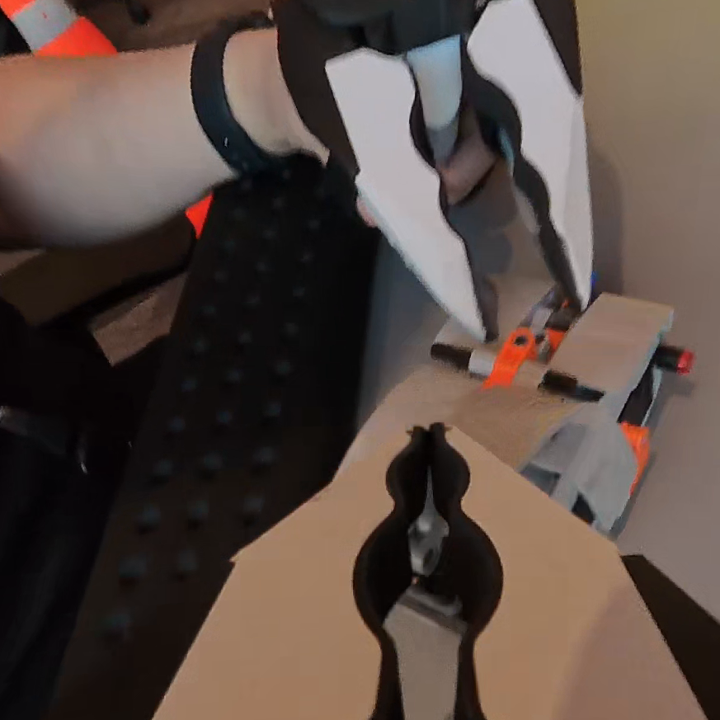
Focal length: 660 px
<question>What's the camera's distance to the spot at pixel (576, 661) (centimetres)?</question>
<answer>approximately 7.1 centimetres</answer>
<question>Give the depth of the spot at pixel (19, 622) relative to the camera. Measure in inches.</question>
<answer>approximately 10.5 inches</answer>
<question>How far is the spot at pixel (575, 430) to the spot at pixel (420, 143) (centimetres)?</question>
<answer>approximately 11.0 centimetres</answer>
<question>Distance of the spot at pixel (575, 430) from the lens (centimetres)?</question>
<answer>approximately 17.6 centimetres</answer>
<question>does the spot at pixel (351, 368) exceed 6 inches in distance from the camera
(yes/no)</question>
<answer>yes</answer>
